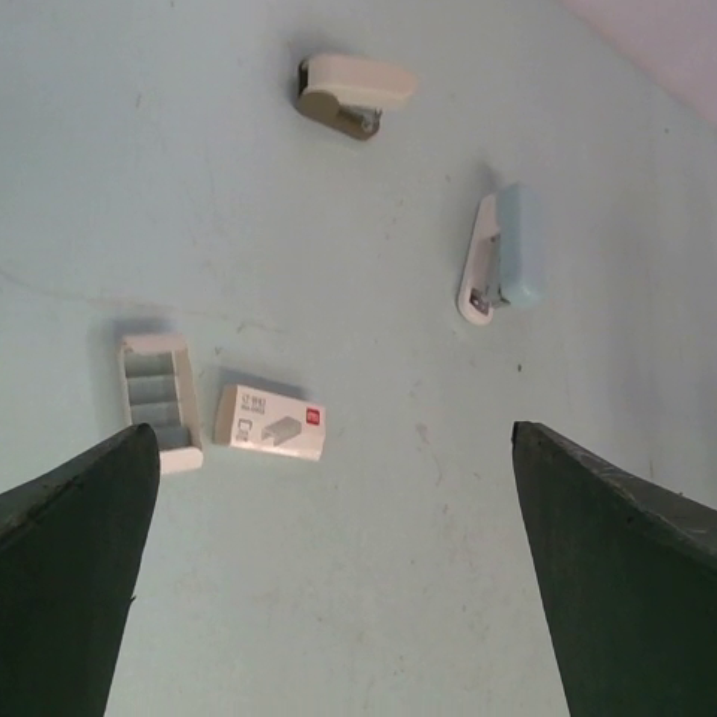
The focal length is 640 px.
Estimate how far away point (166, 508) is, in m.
0.300
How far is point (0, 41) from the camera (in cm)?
29.1
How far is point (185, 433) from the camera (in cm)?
30.5
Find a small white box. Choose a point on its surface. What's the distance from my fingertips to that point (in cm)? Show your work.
Where the fingertips would meet: at (334, 437), depth: about 14.9 cm
Small white box: at (265, 421), depth: about 31.9 cm
Forward = object depth - fingertip depth = 31.9 - 14.9 = 17.0 cm
Right of the fingertips: about -3.6 cm
Down from the fingertips: about 1.2 cm
Straight-line distance = sqrt(forward^2 + right^2 + down^2) = sqrt(17.0^2 + (-3.6)^2 + 1.2^2) = 17.4 cm
